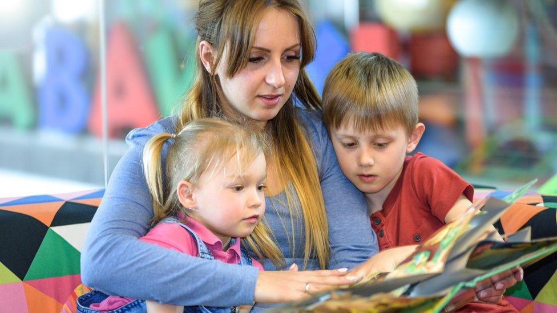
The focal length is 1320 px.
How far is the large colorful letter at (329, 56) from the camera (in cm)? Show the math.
Edges: (326, 20), (320, 93)
Actual span ≈ 40.7 cm
Apparent span = √((326 − 320)² + (93 − 20)²) = 73 px
Depth = focal length × actual span ÷ apparent span = 1320 × 40.7 ÷ 73 = 735.9 cm
